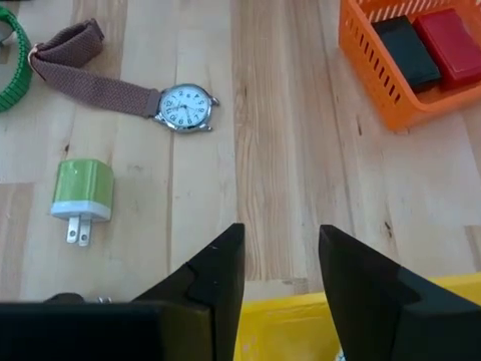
Distance from the end of the fingers to the yellow basket located at <286, 327>, please.
11.4 cm
does the gripper need to shift right to line up with the green plug located at <83, 194>
no
Teleop question: on the wrist feed, do I drive up or down to aim at the red block located at <457, 54>?
up
